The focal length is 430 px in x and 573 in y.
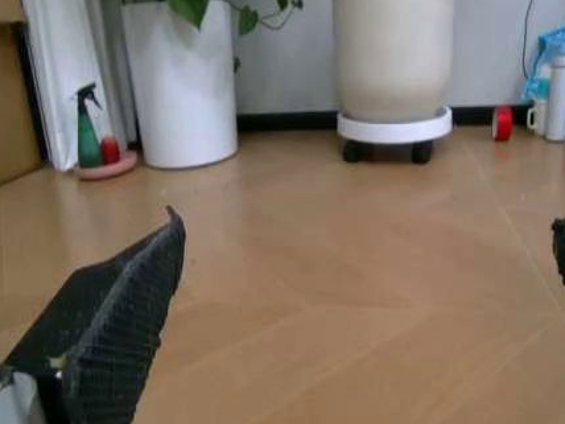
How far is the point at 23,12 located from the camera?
5.172ft

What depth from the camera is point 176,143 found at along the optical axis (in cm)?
153.5

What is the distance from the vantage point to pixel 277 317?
723 mm

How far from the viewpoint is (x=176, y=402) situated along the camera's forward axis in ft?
1.91

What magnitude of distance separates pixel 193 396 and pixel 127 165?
3.647 feet

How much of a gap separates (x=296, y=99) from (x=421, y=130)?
2.468 feet

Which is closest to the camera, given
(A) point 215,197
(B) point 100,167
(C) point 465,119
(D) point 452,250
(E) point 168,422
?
(E) point 168,422

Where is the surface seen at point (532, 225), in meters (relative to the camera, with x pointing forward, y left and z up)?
(0.919, -0.566, -0.022)

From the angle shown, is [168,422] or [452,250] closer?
[168,422]

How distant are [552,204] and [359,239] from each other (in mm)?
503

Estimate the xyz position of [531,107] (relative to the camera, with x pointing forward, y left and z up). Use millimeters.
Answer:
(1689, -1030, 325)

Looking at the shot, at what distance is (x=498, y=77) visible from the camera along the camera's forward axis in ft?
5.59

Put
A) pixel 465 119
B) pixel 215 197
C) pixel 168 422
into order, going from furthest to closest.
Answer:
pixel 465 119, pixel 215 197, pixel 168 422

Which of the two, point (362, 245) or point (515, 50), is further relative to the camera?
point (515, 50)

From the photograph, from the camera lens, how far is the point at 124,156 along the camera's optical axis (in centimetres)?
165.9

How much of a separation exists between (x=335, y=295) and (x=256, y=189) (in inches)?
23.27

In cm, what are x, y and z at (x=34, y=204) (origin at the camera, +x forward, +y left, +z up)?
(136.3, 74.5, 1.7)

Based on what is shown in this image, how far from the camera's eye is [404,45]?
126.9cm

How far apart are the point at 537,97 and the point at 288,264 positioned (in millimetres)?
1217

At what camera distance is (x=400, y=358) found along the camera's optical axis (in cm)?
60.3

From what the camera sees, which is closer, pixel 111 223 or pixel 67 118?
pixel 111 223

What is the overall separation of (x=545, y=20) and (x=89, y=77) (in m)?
1.74

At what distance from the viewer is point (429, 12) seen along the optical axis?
4.109 ft
